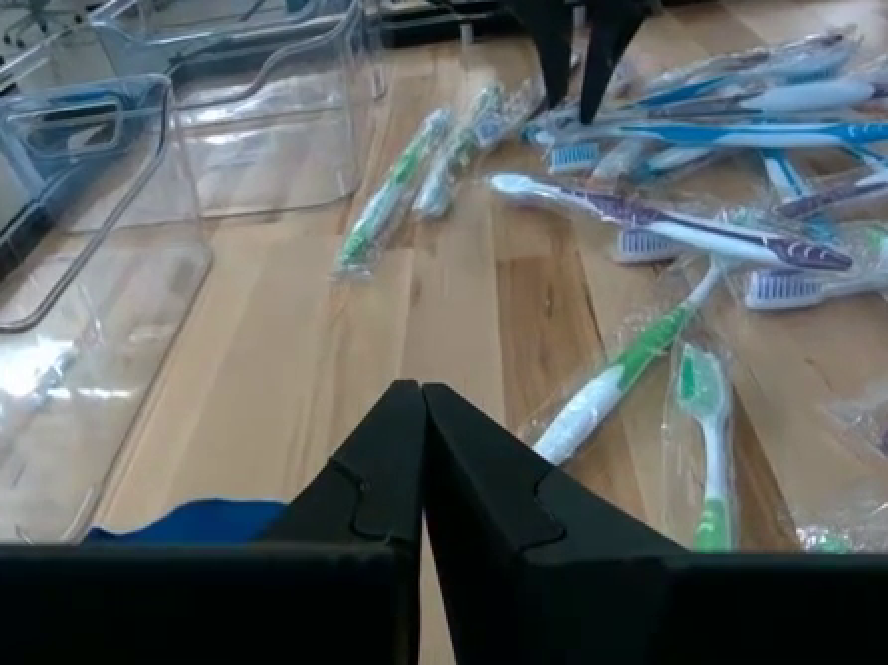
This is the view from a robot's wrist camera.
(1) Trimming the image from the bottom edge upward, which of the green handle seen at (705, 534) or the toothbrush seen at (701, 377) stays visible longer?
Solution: the toothbrush
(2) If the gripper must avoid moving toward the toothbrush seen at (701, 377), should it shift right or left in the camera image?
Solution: left
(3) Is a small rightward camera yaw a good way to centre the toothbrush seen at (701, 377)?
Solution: yes
